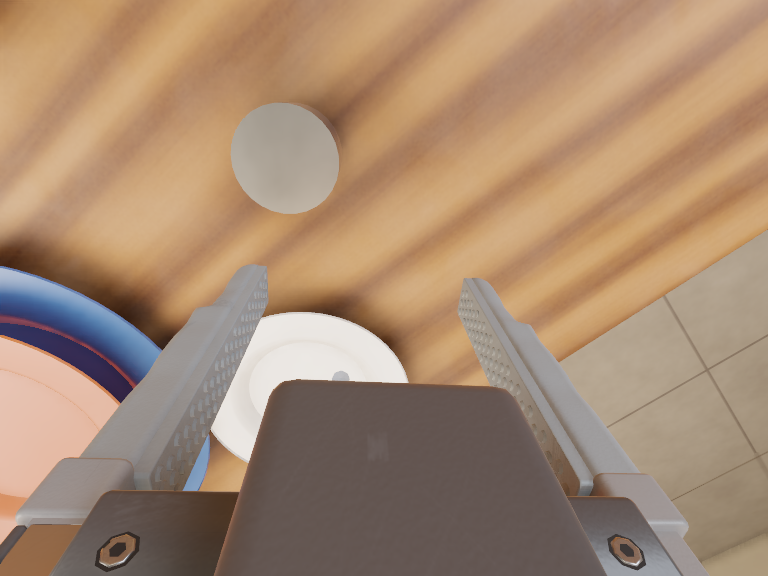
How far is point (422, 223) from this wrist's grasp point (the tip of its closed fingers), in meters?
0.10

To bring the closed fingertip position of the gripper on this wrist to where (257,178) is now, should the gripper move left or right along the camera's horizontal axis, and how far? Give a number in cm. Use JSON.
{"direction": "left", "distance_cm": 5.7}

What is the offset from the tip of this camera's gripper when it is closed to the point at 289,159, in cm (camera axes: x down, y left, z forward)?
(-6.6, 4.0, 3.3)

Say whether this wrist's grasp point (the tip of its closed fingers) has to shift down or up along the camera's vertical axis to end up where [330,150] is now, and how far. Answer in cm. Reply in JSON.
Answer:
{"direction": "up", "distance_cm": 7.0}

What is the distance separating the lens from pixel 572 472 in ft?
0.27

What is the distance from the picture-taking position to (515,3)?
20.6 cm

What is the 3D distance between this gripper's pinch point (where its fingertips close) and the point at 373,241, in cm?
9.4

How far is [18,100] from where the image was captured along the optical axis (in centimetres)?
21.4

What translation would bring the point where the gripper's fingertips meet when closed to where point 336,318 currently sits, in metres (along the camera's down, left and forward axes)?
(0.019, 0.023, 0.090)

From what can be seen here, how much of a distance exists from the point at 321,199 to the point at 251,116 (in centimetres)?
5.1

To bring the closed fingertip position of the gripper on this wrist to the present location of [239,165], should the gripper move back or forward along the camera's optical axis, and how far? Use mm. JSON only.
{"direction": "forward", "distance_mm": 33}

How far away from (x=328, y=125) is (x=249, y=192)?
0.177ft

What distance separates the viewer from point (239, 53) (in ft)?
0.69

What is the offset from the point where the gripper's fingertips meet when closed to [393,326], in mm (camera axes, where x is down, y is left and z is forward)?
(27, -14, 117)

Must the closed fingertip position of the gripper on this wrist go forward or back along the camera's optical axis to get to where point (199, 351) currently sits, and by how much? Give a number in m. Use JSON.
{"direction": "back", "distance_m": 0.064}

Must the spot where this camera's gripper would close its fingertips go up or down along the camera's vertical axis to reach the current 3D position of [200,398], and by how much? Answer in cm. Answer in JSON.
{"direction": "down", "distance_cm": 2.6}

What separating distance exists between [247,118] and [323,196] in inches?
2.00

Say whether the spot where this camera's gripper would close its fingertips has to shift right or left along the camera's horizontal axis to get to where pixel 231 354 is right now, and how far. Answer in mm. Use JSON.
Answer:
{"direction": "left", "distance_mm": 38}

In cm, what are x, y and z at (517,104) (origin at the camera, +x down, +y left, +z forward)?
(-10.5, -7.6, 22.7)

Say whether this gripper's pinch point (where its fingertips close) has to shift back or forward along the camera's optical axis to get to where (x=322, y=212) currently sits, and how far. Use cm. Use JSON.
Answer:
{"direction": "forward", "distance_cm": 7.9}
